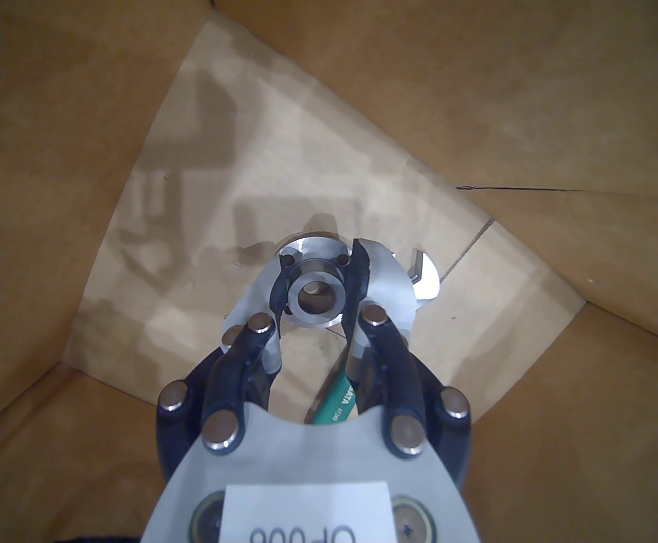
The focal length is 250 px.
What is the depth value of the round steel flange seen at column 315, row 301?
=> It's roughly 12.9 centimetres from the lens.
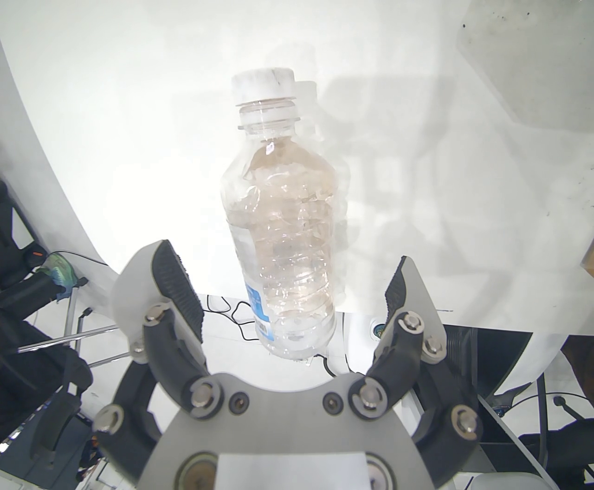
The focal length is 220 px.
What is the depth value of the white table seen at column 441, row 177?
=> It's roughly 13.7 centimetres from the lens.
